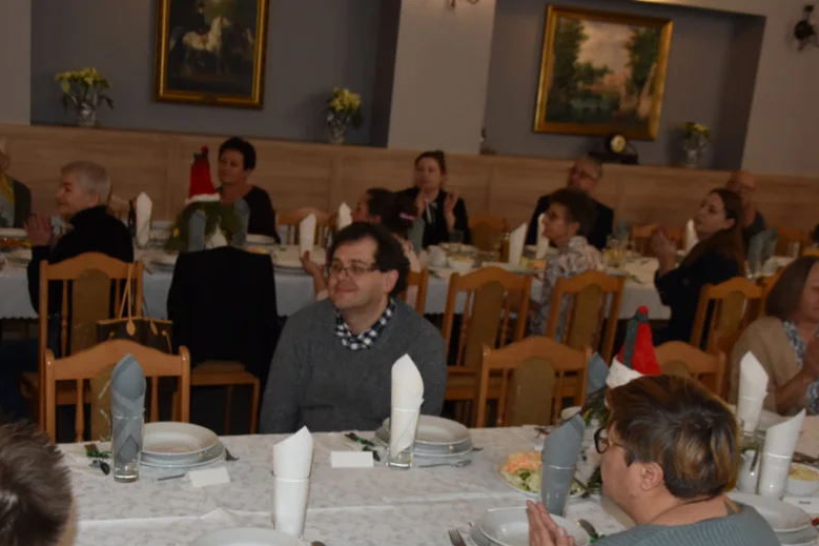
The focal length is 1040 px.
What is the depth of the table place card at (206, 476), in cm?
245.7
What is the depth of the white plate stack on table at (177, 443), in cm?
258.9
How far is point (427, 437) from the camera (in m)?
2.80
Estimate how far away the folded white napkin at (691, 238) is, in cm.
691.0
